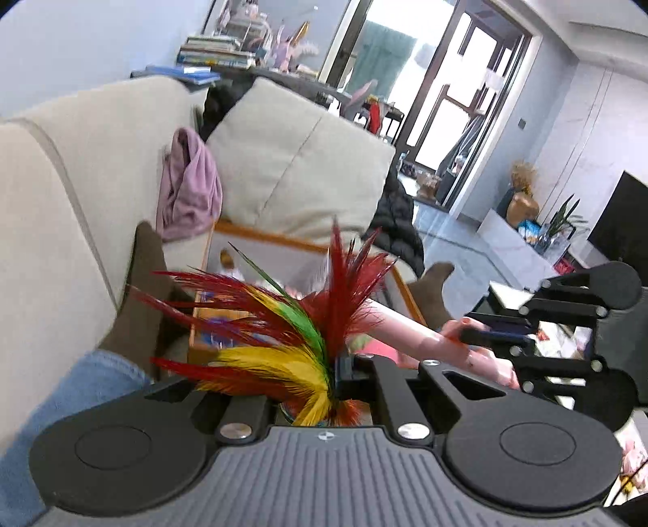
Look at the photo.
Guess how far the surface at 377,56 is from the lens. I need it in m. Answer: 2.420
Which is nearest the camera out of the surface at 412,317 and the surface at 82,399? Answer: surface at 82,399
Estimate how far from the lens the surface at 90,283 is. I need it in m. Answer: 0.306
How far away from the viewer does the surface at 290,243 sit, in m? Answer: 0.438
